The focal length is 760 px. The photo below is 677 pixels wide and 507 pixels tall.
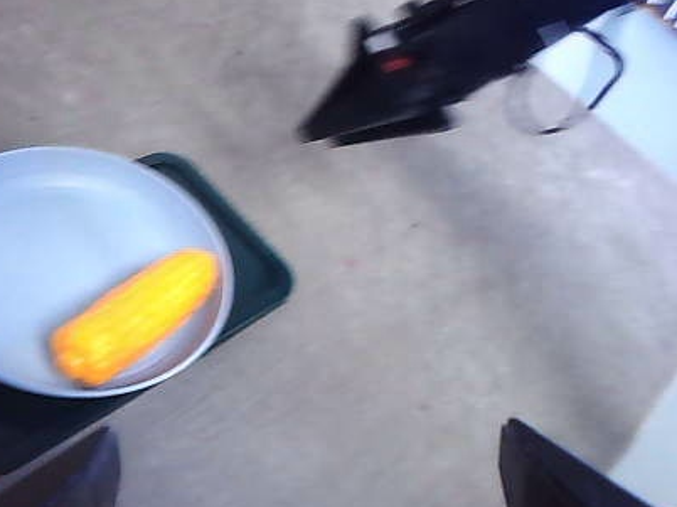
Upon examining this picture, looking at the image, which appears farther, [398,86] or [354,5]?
[354,5]

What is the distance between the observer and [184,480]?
47.2 centimetres

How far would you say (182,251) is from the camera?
0.565 meters

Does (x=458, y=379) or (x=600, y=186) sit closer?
(x=458, y=379)

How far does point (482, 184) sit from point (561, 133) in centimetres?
18.6

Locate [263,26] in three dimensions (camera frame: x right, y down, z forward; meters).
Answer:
(-0.081, -0.245, 0.826)

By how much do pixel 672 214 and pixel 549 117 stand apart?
18.0 centimetres

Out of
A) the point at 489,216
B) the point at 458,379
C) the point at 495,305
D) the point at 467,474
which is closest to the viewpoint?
the point at 467,474

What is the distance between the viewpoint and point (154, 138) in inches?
25.73

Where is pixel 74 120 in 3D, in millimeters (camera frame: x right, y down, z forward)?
(-219, -111, 632)

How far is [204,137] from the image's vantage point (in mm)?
678

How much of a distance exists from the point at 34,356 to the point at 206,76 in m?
0.348

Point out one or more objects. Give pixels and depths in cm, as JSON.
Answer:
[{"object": "corn", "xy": [135, 315], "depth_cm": 49.8}, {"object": "plate", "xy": [14, 234], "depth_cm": 53.5}]

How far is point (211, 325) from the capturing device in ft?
1.731

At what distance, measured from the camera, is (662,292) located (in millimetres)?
789

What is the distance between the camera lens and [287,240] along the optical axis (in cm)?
63.8

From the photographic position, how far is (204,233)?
0.591m

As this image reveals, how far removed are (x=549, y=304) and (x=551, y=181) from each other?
18.7 centimetres
